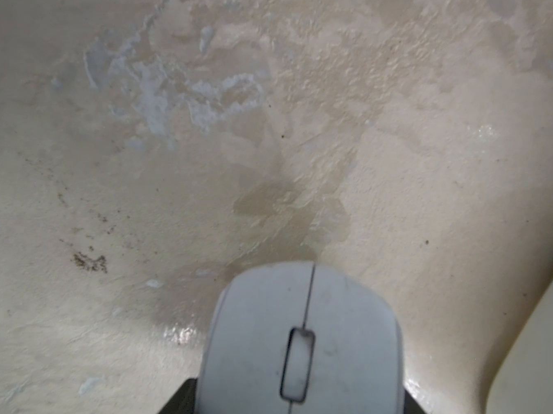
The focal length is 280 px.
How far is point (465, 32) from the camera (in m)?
0.10
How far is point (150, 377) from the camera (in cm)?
11.7
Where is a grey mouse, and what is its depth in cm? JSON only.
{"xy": [298, 412], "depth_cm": 6.8}
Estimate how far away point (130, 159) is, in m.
0.10
